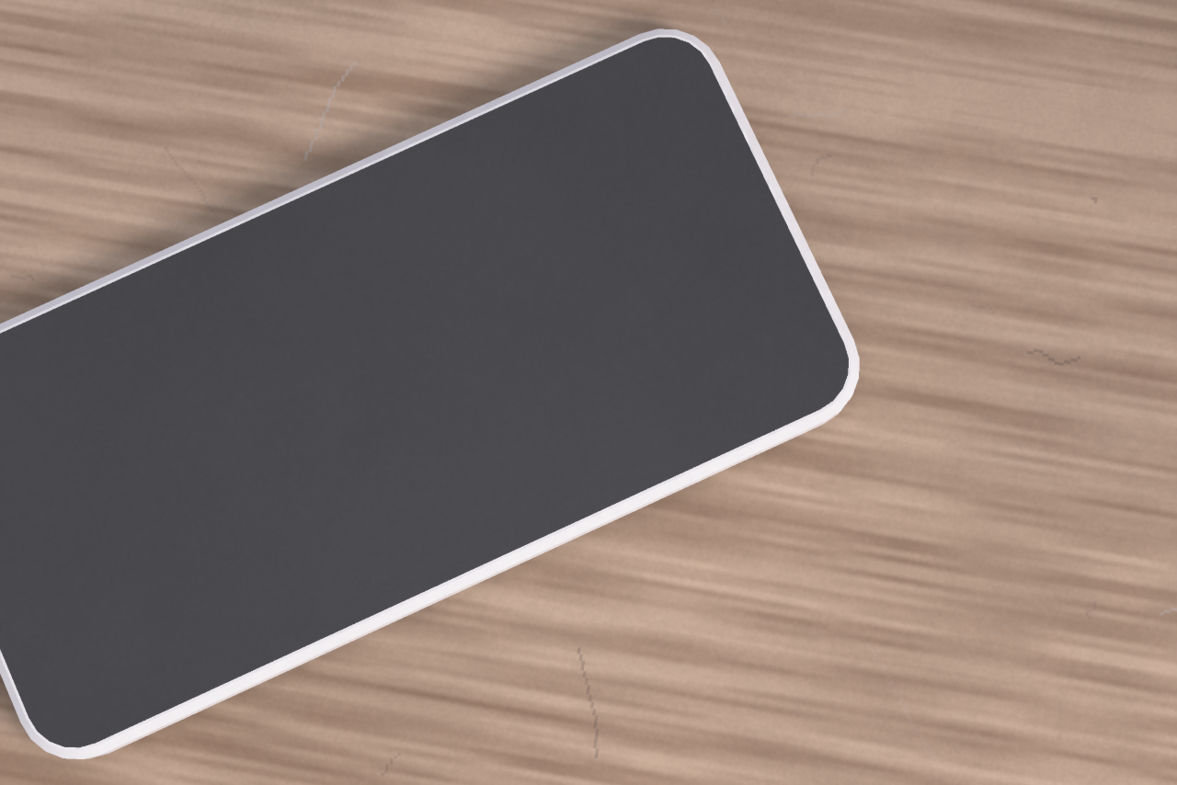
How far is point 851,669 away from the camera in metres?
0.388

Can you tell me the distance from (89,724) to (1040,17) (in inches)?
8.18

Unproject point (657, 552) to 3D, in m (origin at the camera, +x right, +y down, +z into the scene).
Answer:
(0.012, 0.028, 0.392)

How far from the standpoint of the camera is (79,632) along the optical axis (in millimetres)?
384

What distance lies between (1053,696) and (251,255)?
15.8cm

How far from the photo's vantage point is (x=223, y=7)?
1.336ft

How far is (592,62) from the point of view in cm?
39.6

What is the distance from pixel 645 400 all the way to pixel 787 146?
54mm

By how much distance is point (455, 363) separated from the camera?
15.31 inches

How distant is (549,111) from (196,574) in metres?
0.101

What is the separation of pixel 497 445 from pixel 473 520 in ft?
0.045

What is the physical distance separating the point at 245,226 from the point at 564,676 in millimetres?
96

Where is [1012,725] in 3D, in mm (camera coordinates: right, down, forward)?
(73, 57, 386)

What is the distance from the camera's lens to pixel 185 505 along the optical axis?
387 millimetres

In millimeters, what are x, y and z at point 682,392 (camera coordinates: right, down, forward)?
(16, 0, 387)

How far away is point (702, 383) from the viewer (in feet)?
1.270

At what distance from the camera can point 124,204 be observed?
40.3cm

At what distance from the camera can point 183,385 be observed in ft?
1.278
